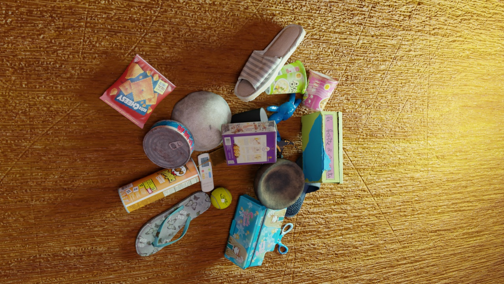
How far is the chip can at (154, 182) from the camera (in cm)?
101.3
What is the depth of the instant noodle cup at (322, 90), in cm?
111.6
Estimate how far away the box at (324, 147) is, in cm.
112.6
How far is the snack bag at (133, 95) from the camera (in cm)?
93.1
